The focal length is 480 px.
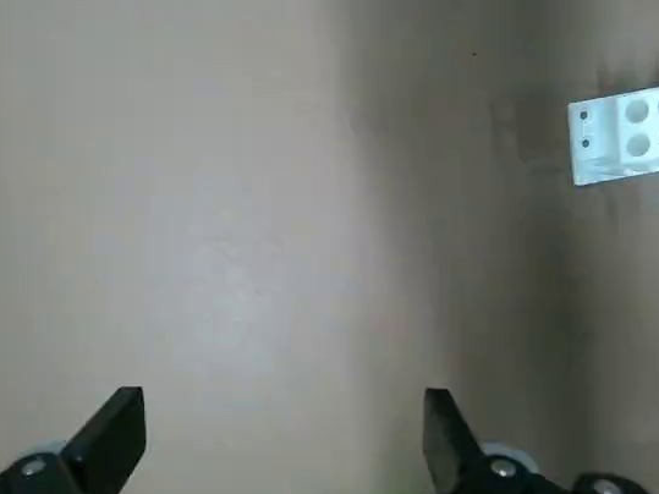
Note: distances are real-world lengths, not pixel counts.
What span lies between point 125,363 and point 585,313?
0.616 m

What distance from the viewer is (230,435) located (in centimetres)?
65.7

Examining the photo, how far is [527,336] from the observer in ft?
2.104

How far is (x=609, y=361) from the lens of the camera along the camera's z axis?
2.145ft

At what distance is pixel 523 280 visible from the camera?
62.4 cm

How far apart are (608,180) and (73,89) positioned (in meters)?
0.660

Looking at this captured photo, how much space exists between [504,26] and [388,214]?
0.841 ft

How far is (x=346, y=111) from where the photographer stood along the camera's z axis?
56.6cm

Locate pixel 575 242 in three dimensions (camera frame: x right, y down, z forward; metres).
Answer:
(0.314, -0.006, 0.616)

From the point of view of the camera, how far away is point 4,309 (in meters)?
0.602

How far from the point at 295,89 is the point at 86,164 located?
271 mm

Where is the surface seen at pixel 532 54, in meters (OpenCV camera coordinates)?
(0.239, -0.227, 0.561)

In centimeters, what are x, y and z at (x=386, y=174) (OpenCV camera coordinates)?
(7.0, -9.0, 58.5)

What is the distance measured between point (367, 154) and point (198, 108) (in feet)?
0.688

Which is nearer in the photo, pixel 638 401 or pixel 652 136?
pixel 652 136

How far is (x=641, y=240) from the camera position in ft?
2.031

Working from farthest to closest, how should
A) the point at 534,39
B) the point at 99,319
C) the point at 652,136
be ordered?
the point at 99,319, the point at 534,39, the point at 652,136

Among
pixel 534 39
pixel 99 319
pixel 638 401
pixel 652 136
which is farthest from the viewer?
pixel 638 401

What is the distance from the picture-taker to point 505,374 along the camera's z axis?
653 millimetres

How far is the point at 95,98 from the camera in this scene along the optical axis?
54.9 centimetres

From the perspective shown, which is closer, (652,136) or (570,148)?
(652,136)

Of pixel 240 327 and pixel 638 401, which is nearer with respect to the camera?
pixel 240 327

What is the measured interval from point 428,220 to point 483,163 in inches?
3.79
